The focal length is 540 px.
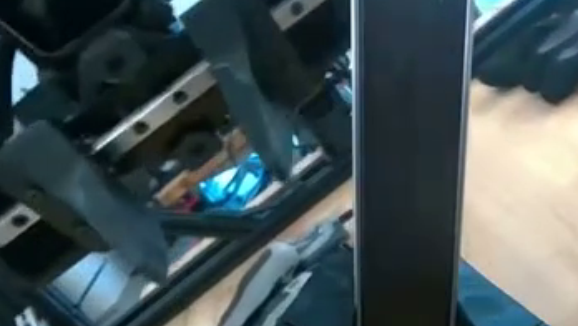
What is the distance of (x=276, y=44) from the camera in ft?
0.714

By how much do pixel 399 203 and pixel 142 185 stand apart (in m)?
0.190

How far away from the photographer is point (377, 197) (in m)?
0.071

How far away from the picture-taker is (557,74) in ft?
1.239

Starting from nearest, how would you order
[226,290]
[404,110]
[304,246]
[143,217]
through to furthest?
[404,110]
[143,217]
[304,246]
[226,290]

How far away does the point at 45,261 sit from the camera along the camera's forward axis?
242 millimetres

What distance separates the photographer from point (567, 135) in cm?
34.1

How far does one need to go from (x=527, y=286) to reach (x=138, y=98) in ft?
0.667

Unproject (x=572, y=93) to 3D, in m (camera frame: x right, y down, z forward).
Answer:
(0.209, -0.051, 0.377)

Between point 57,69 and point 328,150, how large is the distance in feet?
1.227

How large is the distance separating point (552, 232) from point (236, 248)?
0.365 meters

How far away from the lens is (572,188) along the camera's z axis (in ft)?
0.964

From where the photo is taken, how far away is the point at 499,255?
0.971 ft

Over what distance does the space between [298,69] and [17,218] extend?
4.99 inches

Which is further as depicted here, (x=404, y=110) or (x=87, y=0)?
(x=87, y=0)

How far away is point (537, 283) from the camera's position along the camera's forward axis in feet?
0.843

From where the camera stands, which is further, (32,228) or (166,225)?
(166,225)

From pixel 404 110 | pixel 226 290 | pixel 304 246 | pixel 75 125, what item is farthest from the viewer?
pixel 226 290

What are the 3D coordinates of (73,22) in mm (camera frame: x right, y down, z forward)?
(-81, -53, 221)

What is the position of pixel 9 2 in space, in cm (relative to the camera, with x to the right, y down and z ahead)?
(-9.8, -5.6, 20.7)

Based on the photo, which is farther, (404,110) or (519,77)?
(519,77)

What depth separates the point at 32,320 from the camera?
1.881ft

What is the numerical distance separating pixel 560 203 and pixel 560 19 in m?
0.202
